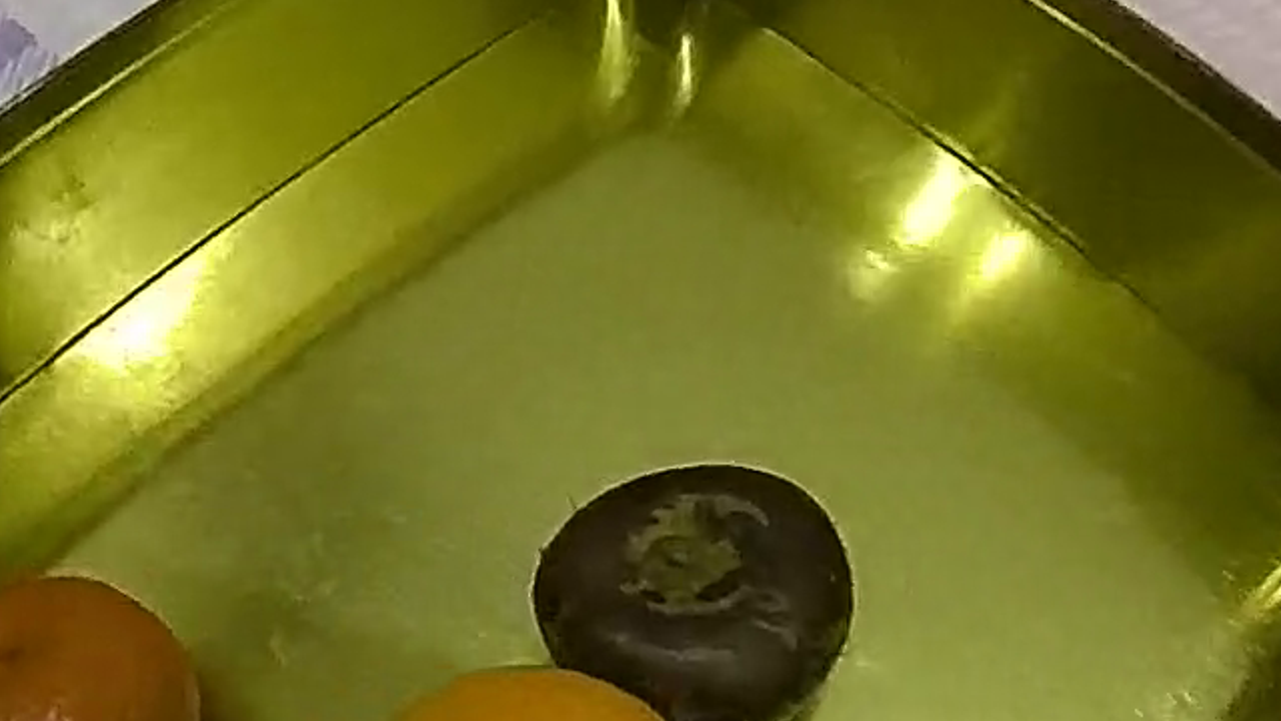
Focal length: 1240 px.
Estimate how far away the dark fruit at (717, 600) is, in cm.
15.2
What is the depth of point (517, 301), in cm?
19.1
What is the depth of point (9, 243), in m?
0.169
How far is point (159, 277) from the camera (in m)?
0.198
